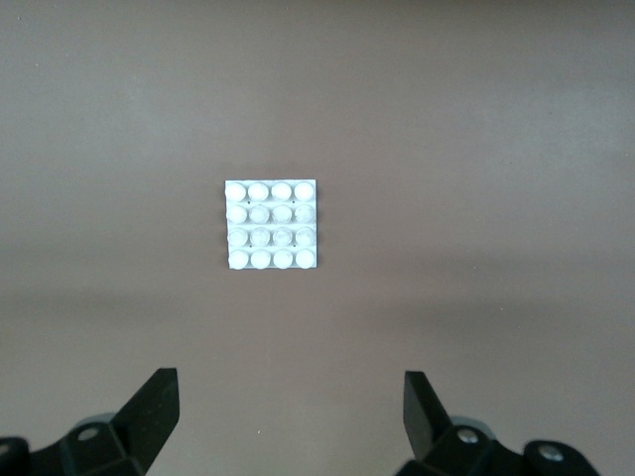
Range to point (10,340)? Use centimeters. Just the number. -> 58.2
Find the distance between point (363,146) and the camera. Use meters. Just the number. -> 0.540
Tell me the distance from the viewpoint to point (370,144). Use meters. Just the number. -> 0.539
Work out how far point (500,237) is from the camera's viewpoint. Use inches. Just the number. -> 22.1
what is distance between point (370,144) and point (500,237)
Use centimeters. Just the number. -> 23.6
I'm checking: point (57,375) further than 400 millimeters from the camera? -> Yes.
